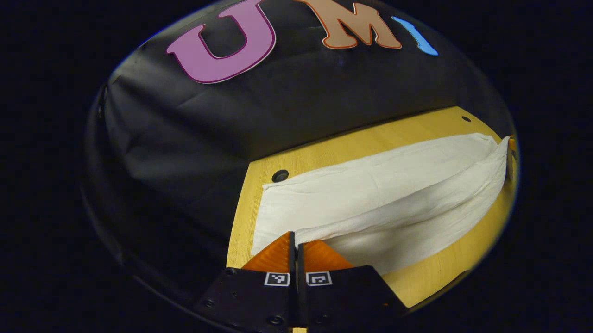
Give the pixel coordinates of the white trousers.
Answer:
(371,199)

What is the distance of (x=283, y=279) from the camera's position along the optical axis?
5.9 centimetres

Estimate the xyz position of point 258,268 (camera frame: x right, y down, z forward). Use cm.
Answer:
(-2.4, 7.4, 7.3)

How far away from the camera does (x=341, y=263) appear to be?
0.08 meters

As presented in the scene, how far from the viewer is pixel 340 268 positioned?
73 millimetres

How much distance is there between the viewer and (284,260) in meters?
0.09

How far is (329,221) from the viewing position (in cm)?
25.8

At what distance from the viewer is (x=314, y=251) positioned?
99 millimetres

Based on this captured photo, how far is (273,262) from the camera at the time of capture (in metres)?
0.08

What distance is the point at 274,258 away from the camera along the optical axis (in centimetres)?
8.8
